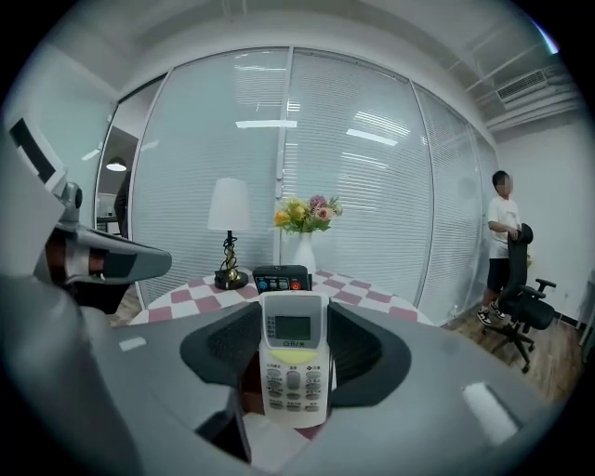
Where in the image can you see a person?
[502, 244]

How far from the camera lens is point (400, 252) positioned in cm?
78.9

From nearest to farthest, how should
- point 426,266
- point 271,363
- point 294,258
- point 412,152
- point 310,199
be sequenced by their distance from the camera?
point 271,363 < point 310,199 < point 294,258 < point 412,152 < point 426,266

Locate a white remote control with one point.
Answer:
(295,373)

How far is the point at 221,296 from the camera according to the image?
0.401 metres

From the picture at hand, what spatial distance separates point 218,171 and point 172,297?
0.642m

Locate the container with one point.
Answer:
(281, 278)

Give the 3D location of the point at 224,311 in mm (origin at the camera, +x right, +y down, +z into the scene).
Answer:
(-41, 43, 70)

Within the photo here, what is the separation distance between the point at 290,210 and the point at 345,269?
0.487 metres

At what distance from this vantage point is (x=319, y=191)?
0.717 m

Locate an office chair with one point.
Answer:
(522,308)

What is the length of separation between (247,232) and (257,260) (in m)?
0.156

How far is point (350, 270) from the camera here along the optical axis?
0.773 m

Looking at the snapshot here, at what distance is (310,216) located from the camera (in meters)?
0.494

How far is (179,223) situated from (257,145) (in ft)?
2.079

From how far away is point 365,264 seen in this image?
77.7 centimetres

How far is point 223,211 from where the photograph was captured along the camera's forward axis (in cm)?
41.2

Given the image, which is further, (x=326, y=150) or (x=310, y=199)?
(x=326, y=150)

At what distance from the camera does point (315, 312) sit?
87 millimetres

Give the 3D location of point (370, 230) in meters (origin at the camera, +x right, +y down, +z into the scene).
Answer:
(0.430, -0.037, 0.759)
